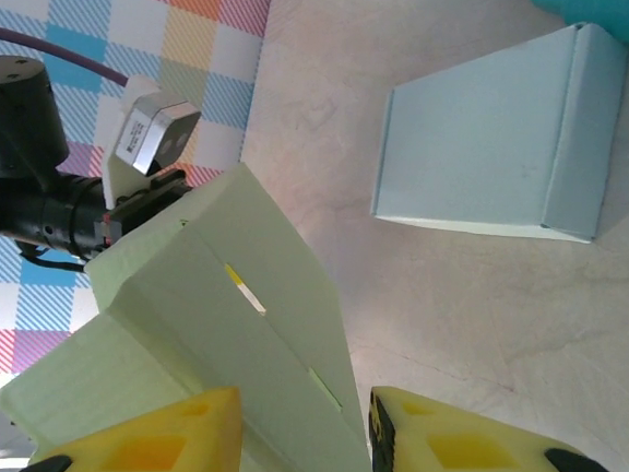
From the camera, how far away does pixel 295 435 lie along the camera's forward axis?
112 millimetres

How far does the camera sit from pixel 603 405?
222mm

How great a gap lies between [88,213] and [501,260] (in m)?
0.273

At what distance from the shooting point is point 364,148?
0.444 meters

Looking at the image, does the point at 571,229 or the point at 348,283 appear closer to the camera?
the point at 571,229

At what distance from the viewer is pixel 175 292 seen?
101mm

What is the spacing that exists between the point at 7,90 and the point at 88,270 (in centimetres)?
17.7

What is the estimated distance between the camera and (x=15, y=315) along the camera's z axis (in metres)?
0.734

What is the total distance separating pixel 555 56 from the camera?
22.7 cm

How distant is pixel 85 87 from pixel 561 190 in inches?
29.35

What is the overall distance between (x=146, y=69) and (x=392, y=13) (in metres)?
0.494

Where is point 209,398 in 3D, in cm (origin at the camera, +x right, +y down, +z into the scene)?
(-2.1, 3.2, 8.2)

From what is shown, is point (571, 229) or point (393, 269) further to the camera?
point (393, 269)

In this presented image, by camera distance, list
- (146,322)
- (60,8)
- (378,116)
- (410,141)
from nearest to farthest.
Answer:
(146,322), (410,141), (378,116), (60,8)

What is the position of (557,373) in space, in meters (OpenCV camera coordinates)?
(0.137, 0.078, 0.244)

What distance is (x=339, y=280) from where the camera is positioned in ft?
1.486

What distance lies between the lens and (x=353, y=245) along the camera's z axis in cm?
43.9

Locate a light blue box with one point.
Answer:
(489,148)
